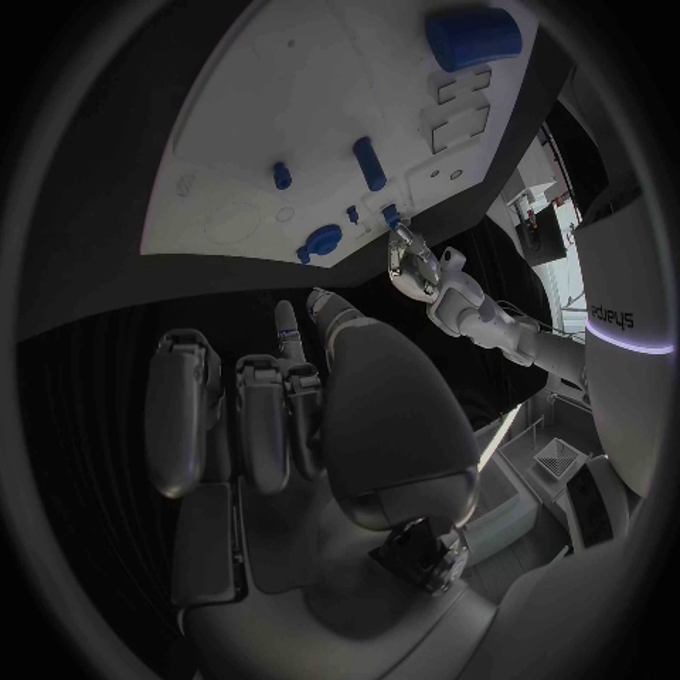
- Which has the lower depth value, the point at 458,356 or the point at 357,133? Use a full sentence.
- The point at 458,356 and the point at 357,133 differ in depth, and the closer of them is the point at 357,133.
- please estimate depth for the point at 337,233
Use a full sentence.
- The estimated depth of the point at 337,233 from the camera is 283mm.
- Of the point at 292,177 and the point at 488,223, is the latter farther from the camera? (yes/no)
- yes
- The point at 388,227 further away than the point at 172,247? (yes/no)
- yes
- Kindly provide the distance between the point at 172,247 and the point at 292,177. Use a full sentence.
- The real-world distance between the point at 172,247 and the point at 292,177 is approximately 140mm.
